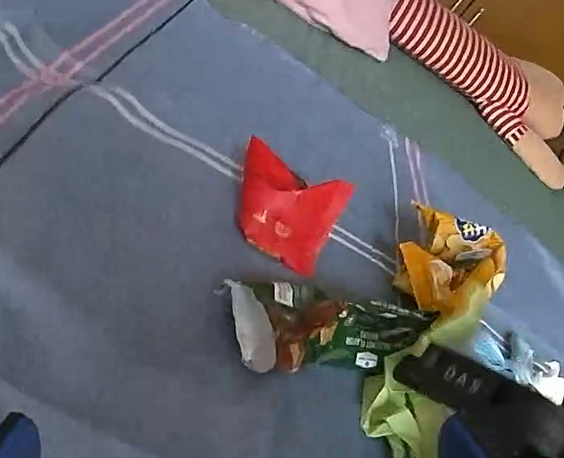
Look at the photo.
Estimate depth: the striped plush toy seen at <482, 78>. 0.987 m.
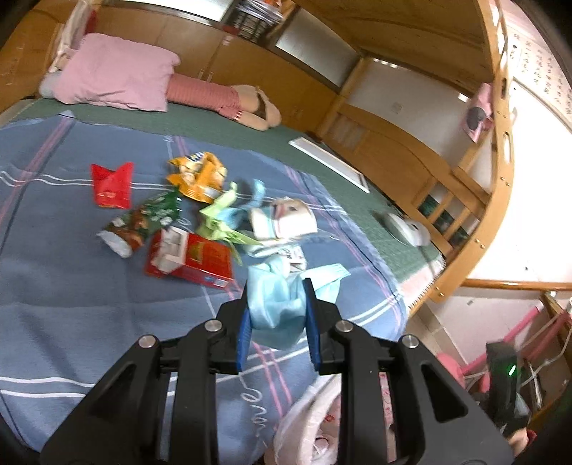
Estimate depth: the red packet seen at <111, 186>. 0.241 m.
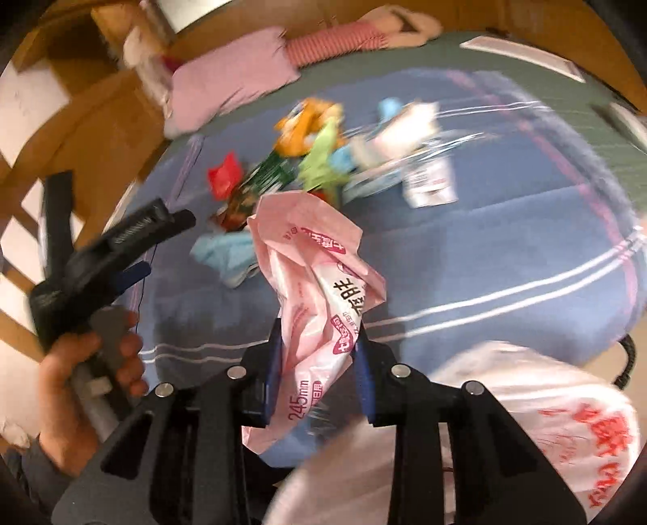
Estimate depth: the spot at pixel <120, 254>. 0.121 m.
